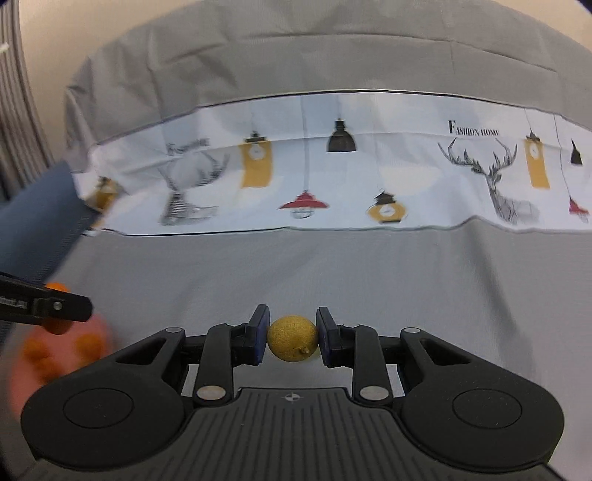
What is the distance between the camera and the spot seen at x=292, y=338?
=> Roughly 4.8 inches from the viewpoint.
Looking at this photo, what's the depth of the point at x=488, y=93?
=> 16.3 inches or so.
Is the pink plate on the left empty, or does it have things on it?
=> It has things on it.
From the point at x=488, y=93, how far is the point at x=255, y=230?
=> Best guess: 22.3 inches.
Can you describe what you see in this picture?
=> Your black two-fingered gripper is at a small golden ball above a grey cloth, with a blurry pink plate of orange items and part of another black gripper on the left, and a white strip printed with deer, clocks and lamps behind.
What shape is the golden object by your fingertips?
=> It is round, like a small ball.
